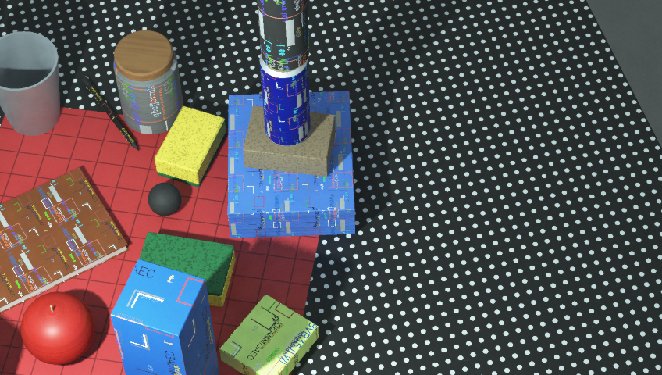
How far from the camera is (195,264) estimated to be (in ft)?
5.872

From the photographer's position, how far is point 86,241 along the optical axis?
6.009 ft

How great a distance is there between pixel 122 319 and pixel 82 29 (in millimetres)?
595

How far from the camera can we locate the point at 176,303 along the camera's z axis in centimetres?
156.6

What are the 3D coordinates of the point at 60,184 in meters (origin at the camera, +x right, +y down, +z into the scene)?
(-0.325, -0.003, 1.879)

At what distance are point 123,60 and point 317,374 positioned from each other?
17.28 inches

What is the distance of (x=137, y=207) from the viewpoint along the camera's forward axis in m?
1.874

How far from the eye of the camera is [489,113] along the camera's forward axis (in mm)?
1948

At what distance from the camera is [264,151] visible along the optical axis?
1.811m

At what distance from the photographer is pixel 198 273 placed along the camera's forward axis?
178.3cm

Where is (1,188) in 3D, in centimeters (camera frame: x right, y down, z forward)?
(-39.8, 0.1, 189.2)

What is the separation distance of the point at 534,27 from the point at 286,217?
0.451m

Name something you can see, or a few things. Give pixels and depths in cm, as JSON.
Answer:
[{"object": "cup", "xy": [25, 70], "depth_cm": 193.6}, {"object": "box", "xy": [293, 156], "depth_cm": 180.8}]

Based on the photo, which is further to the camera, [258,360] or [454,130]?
[454,130]

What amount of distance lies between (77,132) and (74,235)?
0.162m

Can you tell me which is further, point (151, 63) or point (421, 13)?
point (421, 13)

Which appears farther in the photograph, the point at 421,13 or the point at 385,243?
the point at 421,13

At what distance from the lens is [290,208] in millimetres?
1807
